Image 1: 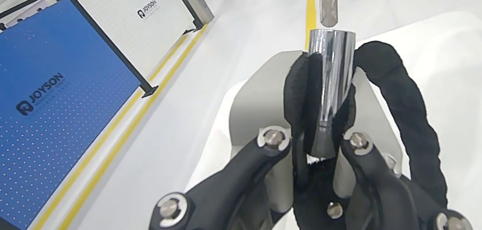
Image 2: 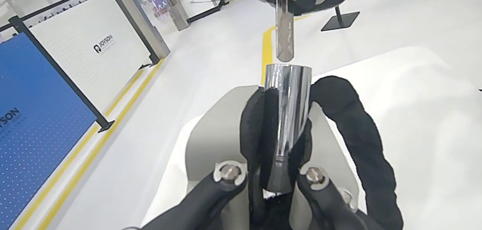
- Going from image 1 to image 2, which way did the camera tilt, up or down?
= up
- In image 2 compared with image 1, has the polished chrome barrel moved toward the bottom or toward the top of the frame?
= toward the bottom
